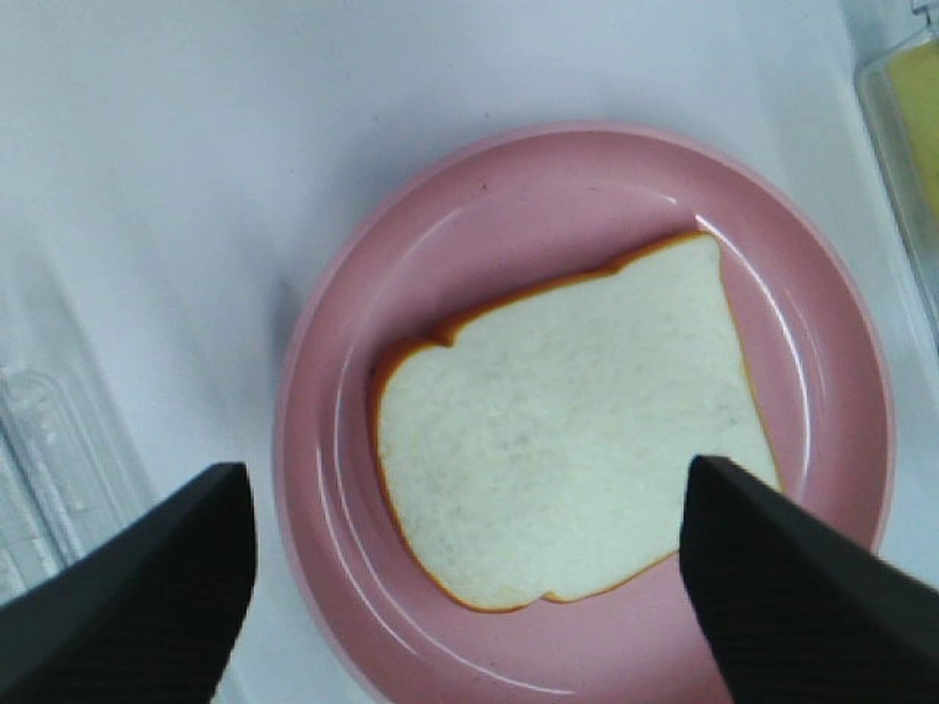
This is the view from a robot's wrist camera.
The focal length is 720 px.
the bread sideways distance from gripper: 0.026 metres to the right
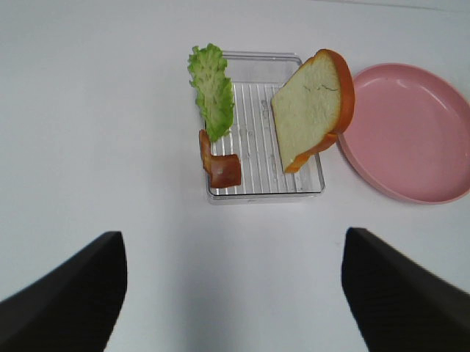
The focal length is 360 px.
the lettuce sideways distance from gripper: 0.025 metres to the left
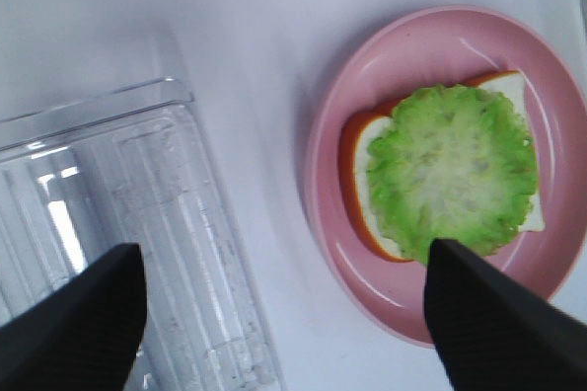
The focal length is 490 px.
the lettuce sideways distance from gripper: 0.106 metres to the right
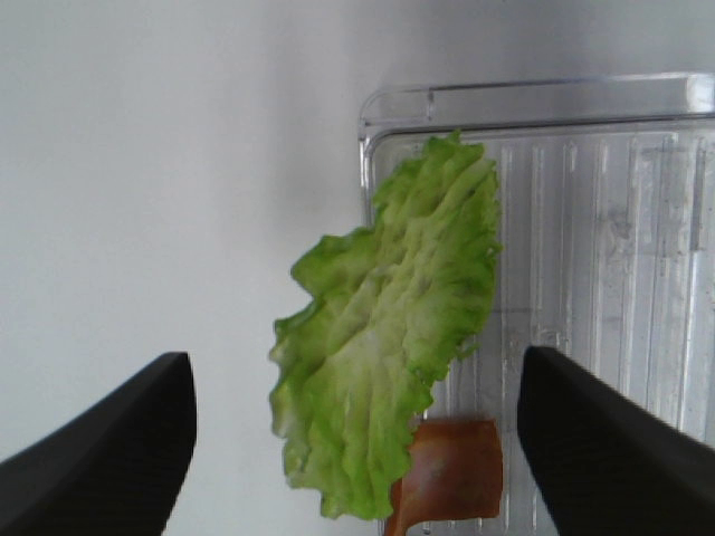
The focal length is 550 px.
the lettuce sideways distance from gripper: 0.014 metres to the right
